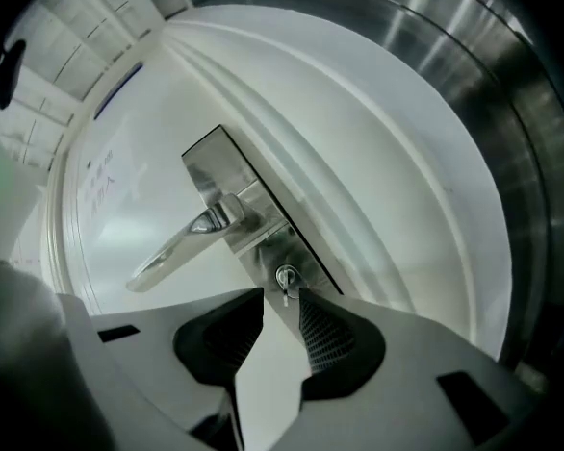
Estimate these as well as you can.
Input: Is the camera closer to the lever handle @ 176,253 than to the key @ 286,286? (yes/no)
Output: yes
Input: the depth at the spot at pixel 359,193 in centimeters?
Output: 11.1 cm
Input: depth of the spot at pixel 332,175
(in centimeters)
Output: 11.6 cm
Input: Is the spot at pixel 199,232 more than 20 cm from where the picture was taken? (yes/no)
Output: no
Input: The spot at pixel 277,147 is it farther from camera than the spot at pixel 182,133? (yes/no)
Output: no
Input: Next, the distance between the steel lock plate @ 221,170 and the spot at pixel 332,175. (in centimeters)
Output: 12.1 cm
